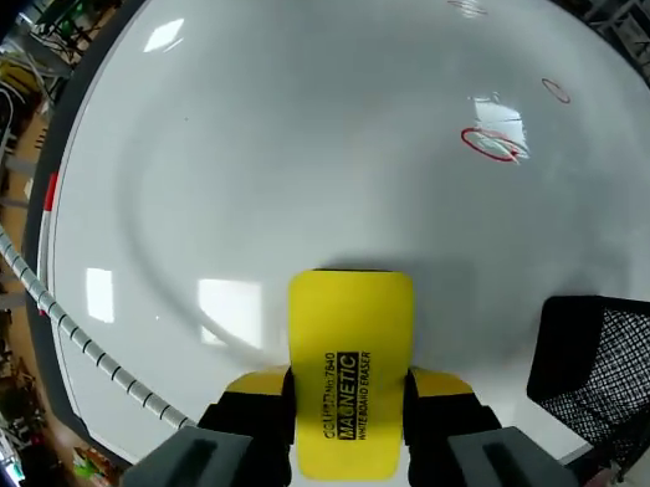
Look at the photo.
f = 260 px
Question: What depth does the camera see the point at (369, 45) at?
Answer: 13.4 cm

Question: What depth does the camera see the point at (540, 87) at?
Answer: 12.5 cm

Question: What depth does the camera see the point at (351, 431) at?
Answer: 8.2 cm

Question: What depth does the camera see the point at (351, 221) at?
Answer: 12.6 cm

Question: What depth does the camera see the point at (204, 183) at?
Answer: 13.3 cm

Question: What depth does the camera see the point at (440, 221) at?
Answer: 12.3 cm

